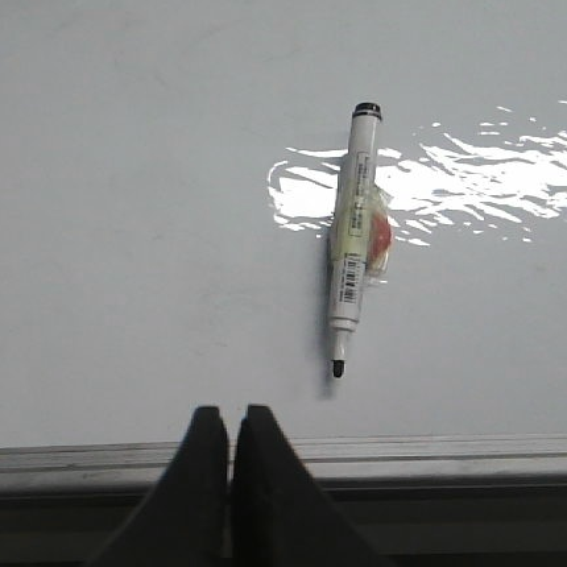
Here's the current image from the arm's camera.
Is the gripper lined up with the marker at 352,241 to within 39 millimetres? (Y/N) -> N.
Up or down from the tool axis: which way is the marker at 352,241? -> Down.
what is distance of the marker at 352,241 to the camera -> Around 304 millimetres.
